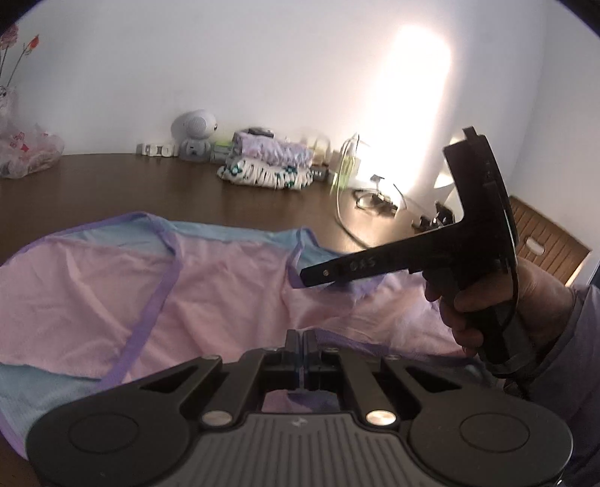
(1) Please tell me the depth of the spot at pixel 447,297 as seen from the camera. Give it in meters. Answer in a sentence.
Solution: In camera coordinates, the spot at pixel 447,297 has a depth of 0.195 meters.
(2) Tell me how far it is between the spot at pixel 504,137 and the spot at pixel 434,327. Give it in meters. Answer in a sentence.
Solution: The straight-line distance between the spot at pixel 504,137 and the spot at pixel 434,327 is 1.138 meters.
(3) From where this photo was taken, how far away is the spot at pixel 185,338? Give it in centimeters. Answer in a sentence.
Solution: The spot at pixel 185,338 has a depth from the camera of 18.4 centimeters.
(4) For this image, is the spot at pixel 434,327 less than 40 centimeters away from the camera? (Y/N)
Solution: Y
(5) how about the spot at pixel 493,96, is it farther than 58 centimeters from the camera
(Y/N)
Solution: Y
